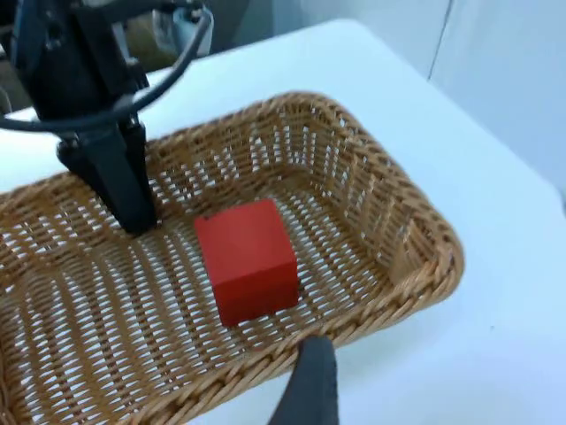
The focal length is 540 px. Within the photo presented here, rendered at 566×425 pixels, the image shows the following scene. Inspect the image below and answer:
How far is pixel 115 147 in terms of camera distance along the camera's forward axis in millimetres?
337

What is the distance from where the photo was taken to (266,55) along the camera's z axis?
883 mm

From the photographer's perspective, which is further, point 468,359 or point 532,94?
point 532,94

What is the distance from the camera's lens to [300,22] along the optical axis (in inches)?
45.34

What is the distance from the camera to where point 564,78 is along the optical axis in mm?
650

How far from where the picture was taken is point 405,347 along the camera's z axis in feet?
1.858

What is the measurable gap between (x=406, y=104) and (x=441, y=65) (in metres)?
0.080

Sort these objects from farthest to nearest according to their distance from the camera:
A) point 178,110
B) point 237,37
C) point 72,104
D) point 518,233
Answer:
point 237,37, point 178,110, point 518,233, point 72,104

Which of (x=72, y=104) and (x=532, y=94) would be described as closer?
(x=72, y=104)

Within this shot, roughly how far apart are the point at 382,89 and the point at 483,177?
216 millimetres

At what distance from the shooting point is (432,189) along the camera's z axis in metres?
0.713

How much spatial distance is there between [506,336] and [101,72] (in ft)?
1.577

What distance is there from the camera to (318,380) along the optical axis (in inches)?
3.65

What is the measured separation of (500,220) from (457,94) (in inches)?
9.21

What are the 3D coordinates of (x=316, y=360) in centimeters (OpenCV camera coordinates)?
(0.6, 2.5, 10.1)

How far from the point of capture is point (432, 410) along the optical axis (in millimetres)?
527

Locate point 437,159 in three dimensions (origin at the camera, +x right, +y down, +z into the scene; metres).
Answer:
(0.216, -0.094, 0.750)

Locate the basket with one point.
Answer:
[416,256]

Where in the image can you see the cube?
[248, 258]
